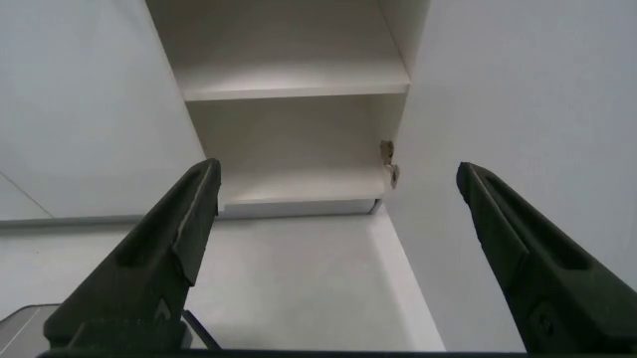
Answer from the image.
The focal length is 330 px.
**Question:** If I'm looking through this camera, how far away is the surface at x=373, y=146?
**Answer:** roughly 801 mm

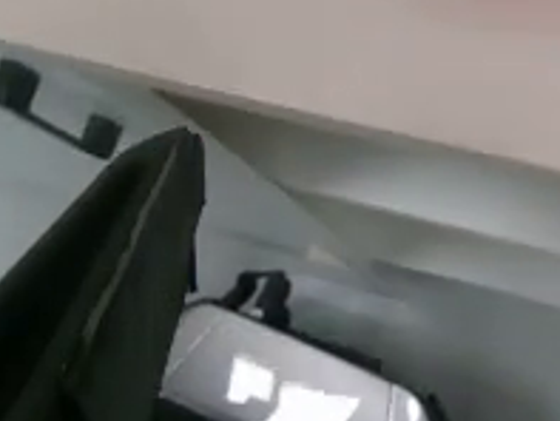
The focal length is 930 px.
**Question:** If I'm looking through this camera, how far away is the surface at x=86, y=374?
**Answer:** roughly 88 mm

